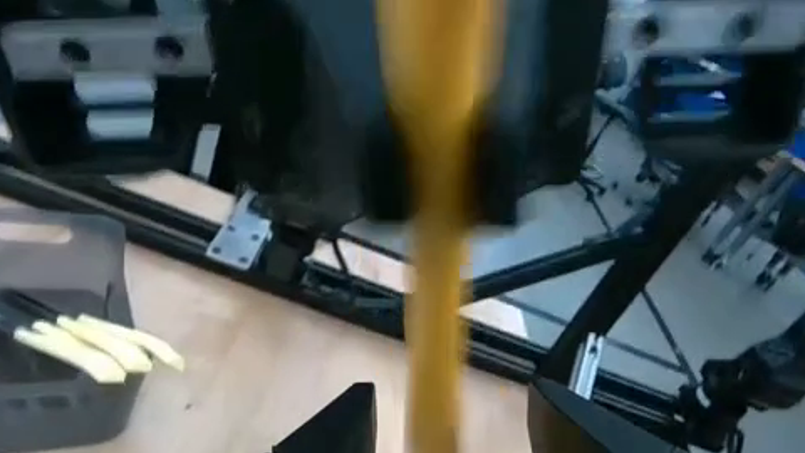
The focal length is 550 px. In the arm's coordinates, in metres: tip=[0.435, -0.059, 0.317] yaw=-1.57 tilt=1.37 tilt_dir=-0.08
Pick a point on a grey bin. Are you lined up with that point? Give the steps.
Grey bin: at (15, 408)
Going straight down, the gripper lands: below the image
Error right in the image: about -0.168 m
Error up in the image: about 0.168 m
Image right, in the arm's axes = (cos(yaw), sin(yaw)) = (cos(-1.57), sin(-1.57)) = (0.001, -1.000)
Image up, in the arm's axes = (-sin(yaw), cos(yaw)) = (1.000, 0.001)
Move = error right * image right + error up * image up = -0.168 * (0.001, -1.000) + 0.168 * (1.000, 0.001) = (0.168, 0.168) m
Goal = tip + move = (0.435, -0.059) + (0.168, 0.168) = (0.603, 0.109) m
Length of the move = sqrt(0.168^2 + 0.168^2) = 0.238 m
Lined up (within 0.02 m)? 0.238 >= 0.02, so no
